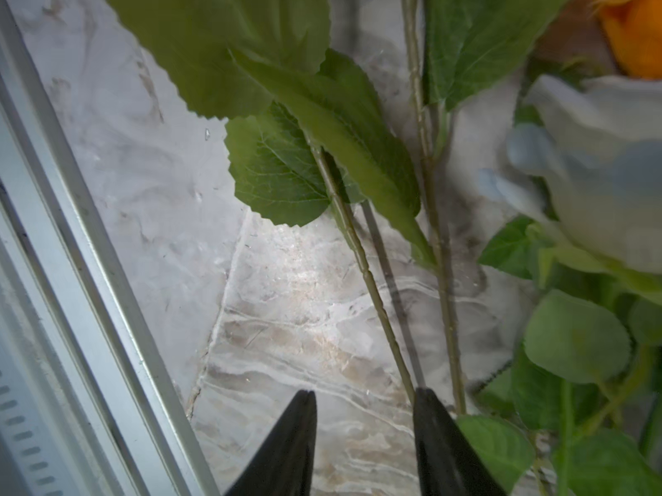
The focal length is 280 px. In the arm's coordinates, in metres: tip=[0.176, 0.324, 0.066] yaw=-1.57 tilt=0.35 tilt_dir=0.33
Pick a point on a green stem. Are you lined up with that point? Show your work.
Green stem: at (375, 298)
Going straight down, the gripper lands at: (380, 330)
Error right in the picture ≈ -0.003 m
Error up in the picture ≈ 0.018 m
Picture right, in the arm's axes = (cos(yaw), sin(yaw)) = (cos(-1.57), sin(-1.57)) = (0.001, -1.000)
Picture up, in the arm's axes = (-sin(yaw), cos(yaw)) = (1.000, 0.001)
Move = error right × picture right + error up × picture up = -0.003 × (0.001, -1.000) + 0.018 × (1.000, 0.001) = (0.018, 0.003) m
Target = tip + move = (0.176, 0.324) + (0.018, 0.003) = (0.194, 0.327) m
Distance to move = √(0.018² + 0.003²) = 0.018 m
Lined up (within 0.02 m)? 0.018 < 0.02, so yes
